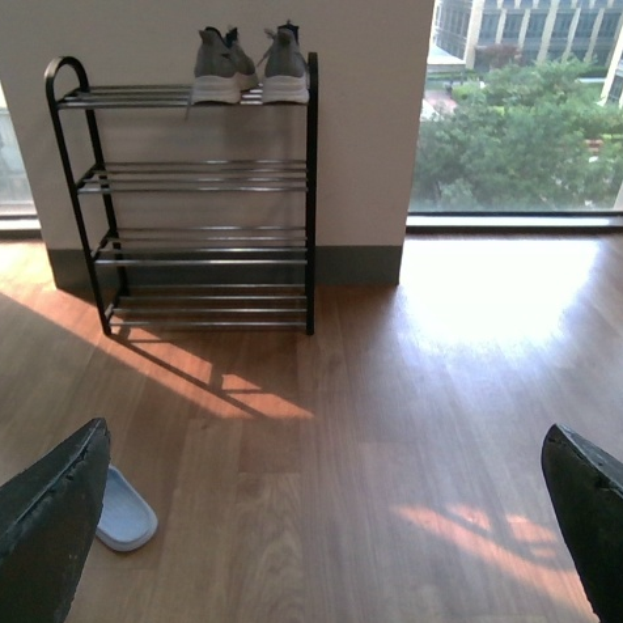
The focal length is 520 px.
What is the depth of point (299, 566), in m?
0.710
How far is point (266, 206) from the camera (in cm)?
126.8
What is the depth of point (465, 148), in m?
1.587
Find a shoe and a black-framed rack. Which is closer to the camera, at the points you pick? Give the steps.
Shoe: pixel (285, 72), depth ~ 93.0 cm
Black-framed rack: pixel (140, 308), depth ~ 125.8 cm
Comparison: 93.0 < 125.8
Closer to the camera: shoe
